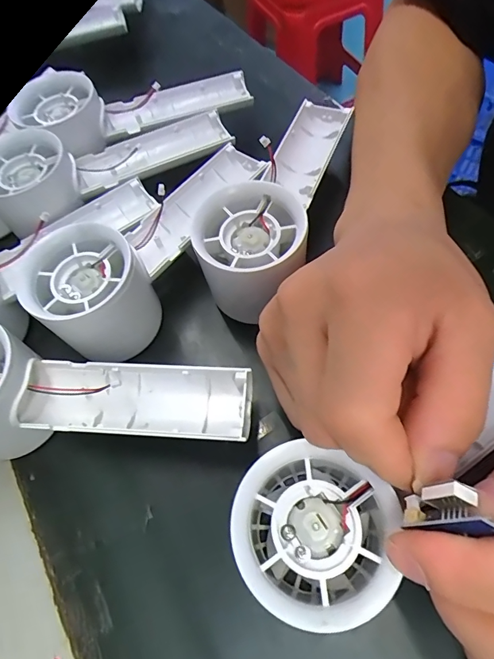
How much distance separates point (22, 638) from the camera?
17.7 cm

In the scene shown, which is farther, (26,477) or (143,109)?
(143,109)

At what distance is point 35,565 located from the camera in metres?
0.189

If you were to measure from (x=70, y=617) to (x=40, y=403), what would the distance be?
3.69 inches

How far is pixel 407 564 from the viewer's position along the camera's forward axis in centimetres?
11.1

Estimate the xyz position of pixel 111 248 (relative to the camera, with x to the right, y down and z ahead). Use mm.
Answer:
(-69, -42, 208)

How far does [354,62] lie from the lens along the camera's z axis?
1482 millimetres

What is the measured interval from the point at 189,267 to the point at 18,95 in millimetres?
164

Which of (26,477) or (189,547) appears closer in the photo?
(189,547)

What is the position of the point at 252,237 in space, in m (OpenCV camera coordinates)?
(0.003, -0.046, 0.204)

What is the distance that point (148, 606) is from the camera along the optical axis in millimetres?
175

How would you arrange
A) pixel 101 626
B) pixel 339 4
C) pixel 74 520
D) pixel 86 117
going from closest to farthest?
pixel 101 626 < pixel 74 520 < pixel 86 117 < pixel 339 4

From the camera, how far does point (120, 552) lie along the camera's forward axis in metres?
0.186

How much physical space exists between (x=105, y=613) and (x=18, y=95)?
1.010 feet

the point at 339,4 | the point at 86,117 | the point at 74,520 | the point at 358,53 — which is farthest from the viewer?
the point at 358,53

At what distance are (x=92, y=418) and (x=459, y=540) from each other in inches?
6.11

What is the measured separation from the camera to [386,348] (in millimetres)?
112

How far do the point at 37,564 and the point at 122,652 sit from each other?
0.184 ft

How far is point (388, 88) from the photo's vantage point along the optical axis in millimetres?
244

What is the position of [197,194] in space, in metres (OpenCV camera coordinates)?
(-0.031, -0.084, 0.253)

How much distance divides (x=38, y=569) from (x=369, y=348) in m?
0.184

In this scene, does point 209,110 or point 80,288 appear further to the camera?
point 209,110

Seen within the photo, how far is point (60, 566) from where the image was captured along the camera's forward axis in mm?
187
